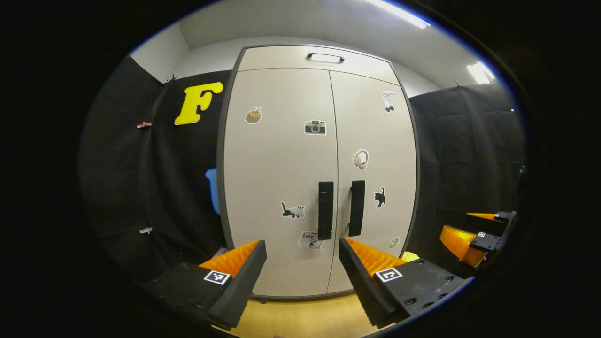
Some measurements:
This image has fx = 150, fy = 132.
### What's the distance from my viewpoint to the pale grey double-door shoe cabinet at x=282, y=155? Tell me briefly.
32.2 cm or so.

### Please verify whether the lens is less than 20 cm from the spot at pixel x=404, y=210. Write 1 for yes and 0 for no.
0

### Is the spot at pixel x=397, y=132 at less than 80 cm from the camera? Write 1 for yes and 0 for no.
1

